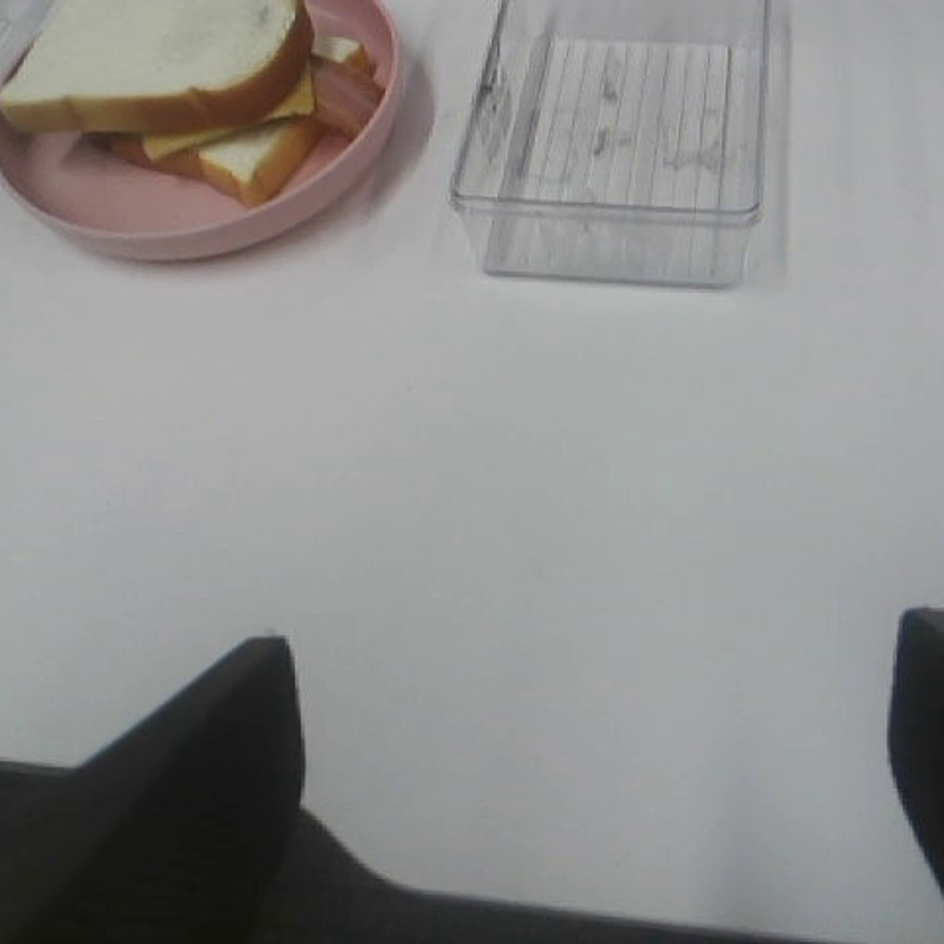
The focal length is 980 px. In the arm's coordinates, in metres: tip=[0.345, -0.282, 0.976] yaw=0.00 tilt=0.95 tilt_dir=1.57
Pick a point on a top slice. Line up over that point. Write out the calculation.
Top slice: at (156, 67)
Going straight down, the gripper lands at: (569, 938)
Offset right in the image ≈ -0.190 m
Offset up in the image ≈ 0.360 m
Image right, in the arm's axes = (cos(yaw), sin(yaw)) = (cos(0.00), sin(0.00)) = (1.000, 0.000)
Image up, in the arm's axes = (-sin(yaw), cos(yaw)) = (0.000, 1.000)
Move = offset right × image right + offset up × image up = -0.190 × (1.000, 0.000) + 0.360 × (0.000, 1.000) = (-0.190, 0.360) m
New position = tip + move = (0.345, -0.282) + (-0.190, 0.360) = (0.155, 0.078) m
Distance to move = √((-0.190)² + 0.360²) = 0.407 m
Lined up already (within 0.02 m)? 0.407 ≥ 0.02, so no
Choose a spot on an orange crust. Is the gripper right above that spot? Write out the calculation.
Orange crust: at (199, 109)
Going straight down, the gripper lands at: (569, 938)
Offset right in the image ≈ -0.169 m
Offset up in the image ≈ 0.341 m
Image right, in the arm's axes = (cos(yaw), sin(yaw)) = (cos(0.00), sin(0.00)) = (1.000, 0.000)
Image up, in the arm's axes = (-sin(yaw), cos(yaw)) = (0.000, 1.000)
Move = offset right × image right + offset up × image up = -0.169 × (1.000, 0.000) + 0.341 × (0.000, 1.000) = (-0.169, 0.341) m
New position = tip + move = (0.345, -0.282) + (-0.169, 0.341) = (0.176, 0.059) m
Distance to move = √((-0.169)² + 0.341²) = 0.381 m
Lined up (within 0.02 m)? 0.381 ≥ 0.02, so no
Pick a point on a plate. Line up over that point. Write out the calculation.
Plate: at (126, 211)
Going straight down, the gripper lands at: (569, 938)
Offset right in the image ≈ -0.213 m
Offset up in the image ≈ 0.321 m
Image right, in the arm's axes = (cos(yaw), sin(yaw)) = (cos(0.00), sin(0.00)) = (1.000, 0.000)
Image up, in the arm's axes = (-sin(yaw), cos(yaw)) = (0.000, 1.000)
Move = offset right × image right + offset up × image up = -0.213 × (1.000, 0.000) + 0.321 × (0.000, 1.000) = (-0.213, 0.321) m
New position = tip + move = (0.345, -0.282) + (-0.213, 0.321) = (0.132, 0.039) m
Distance to move = √((-0.213)² + 0.321²) = 0.385 m
Lined up already (within 0.02 m)? 0.385 ≥ 0.02, so no
